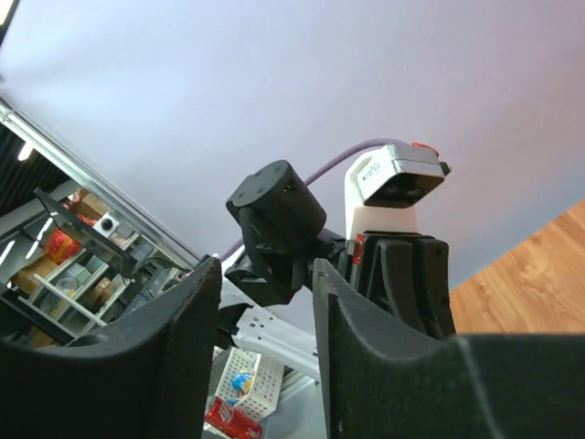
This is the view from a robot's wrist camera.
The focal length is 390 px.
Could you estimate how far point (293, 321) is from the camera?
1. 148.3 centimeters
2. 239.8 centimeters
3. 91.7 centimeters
3
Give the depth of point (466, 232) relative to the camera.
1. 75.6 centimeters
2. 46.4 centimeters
1
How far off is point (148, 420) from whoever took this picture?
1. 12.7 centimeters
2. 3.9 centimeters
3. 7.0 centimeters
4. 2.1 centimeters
3
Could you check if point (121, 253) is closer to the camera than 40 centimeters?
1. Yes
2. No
2
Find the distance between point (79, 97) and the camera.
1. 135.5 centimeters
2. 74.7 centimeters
2
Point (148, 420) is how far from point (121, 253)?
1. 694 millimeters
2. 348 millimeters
1
